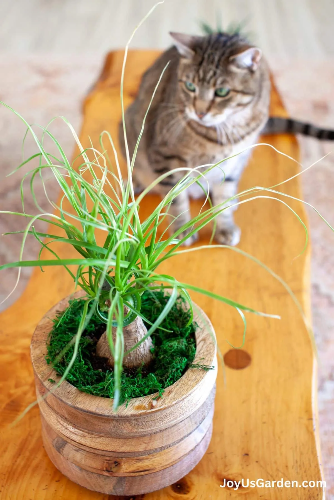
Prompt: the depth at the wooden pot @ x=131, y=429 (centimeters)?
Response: 69.9 cm

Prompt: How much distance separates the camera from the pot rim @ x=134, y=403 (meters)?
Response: 0.702 m

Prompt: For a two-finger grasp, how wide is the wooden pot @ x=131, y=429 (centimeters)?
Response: 17.4 cm

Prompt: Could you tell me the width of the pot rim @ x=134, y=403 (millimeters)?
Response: 186 mm

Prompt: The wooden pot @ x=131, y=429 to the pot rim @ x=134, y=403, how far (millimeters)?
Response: 26 mm

